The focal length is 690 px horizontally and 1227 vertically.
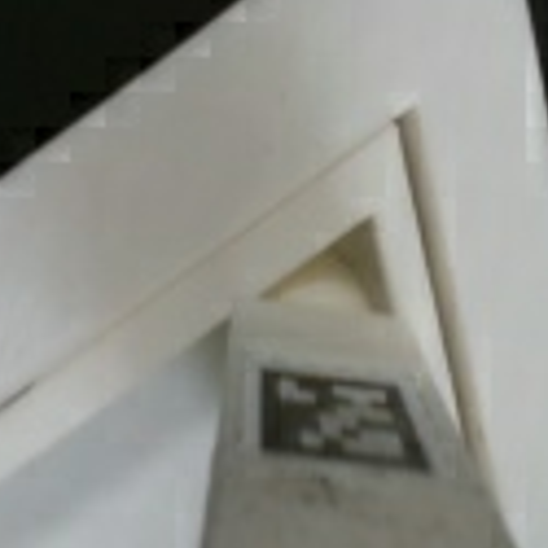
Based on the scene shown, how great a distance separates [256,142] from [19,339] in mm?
46

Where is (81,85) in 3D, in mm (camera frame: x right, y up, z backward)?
(-40, 22, -145)

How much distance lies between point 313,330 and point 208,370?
0.040 metres

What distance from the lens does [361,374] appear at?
10.2cm

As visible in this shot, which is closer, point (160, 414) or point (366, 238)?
point (366, 238)

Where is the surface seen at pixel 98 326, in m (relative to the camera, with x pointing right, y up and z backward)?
(-0.031, -0.005, -0.124)

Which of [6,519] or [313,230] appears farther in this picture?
[6,519]

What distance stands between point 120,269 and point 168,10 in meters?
0.037

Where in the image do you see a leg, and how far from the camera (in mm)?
[352,537], 67 mm

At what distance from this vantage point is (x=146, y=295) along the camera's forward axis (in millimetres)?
123

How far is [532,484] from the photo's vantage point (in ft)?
0.415

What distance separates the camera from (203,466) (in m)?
0.152

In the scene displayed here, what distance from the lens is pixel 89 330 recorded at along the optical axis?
4.88 inches

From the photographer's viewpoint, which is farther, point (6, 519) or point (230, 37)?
point (6, 519)

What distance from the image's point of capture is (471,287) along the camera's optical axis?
123 millimetres

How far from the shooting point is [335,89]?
119 millimetres

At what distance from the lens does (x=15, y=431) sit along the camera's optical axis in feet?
0.413
